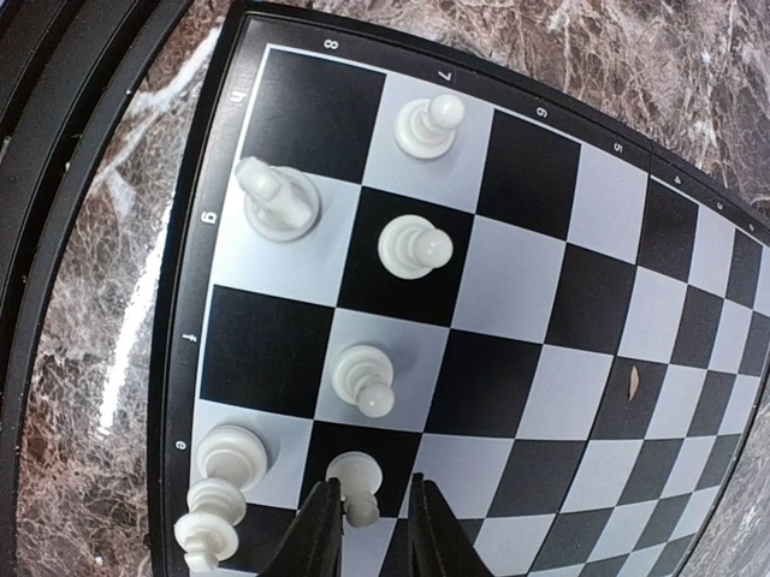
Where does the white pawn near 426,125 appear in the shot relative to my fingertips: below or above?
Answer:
Above
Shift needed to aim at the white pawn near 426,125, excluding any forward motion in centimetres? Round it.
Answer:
1 cm to the right, 8 cm up
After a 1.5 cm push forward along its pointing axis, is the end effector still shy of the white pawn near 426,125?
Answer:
Yep
